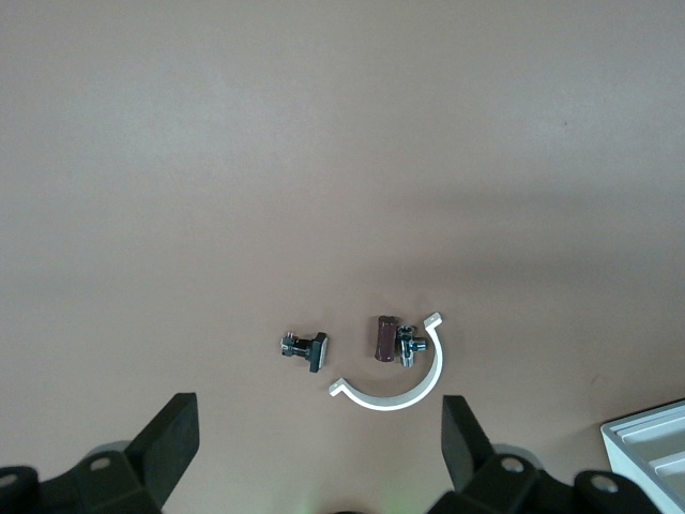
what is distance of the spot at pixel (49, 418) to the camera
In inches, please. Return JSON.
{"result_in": 25.5}
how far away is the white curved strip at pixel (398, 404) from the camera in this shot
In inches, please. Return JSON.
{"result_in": 24.4}
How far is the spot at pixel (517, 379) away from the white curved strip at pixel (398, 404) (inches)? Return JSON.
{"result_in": 7.3}
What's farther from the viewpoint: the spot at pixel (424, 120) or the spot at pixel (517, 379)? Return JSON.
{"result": "spot at pixel (517, 379)"}
